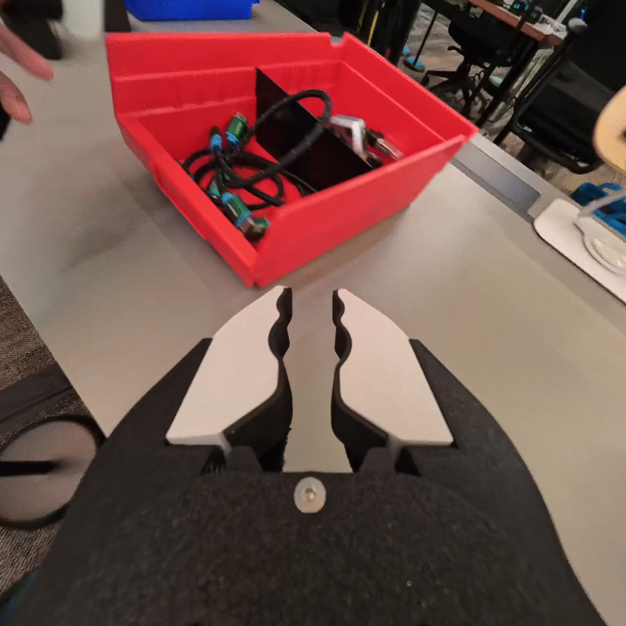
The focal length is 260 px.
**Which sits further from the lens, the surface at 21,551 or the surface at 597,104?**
surface at 597,104

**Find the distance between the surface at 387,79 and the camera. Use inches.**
12.7

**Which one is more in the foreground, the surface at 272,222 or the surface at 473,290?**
surface at 272,222

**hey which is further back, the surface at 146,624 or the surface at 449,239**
surface at 449,239

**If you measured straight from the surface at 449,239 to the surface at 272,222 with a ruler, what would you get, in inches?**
11.3

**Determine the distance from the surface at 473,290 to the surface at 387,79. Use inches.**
11.0

